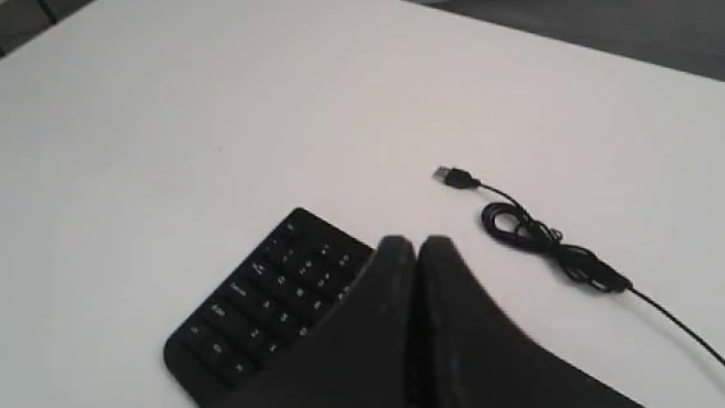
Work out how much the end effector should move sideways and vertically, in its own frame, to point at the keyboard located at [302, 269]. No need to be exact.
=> left by 74 millimetres and down by 173 millimetres
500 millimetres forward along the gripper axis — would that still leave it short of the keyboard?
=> no
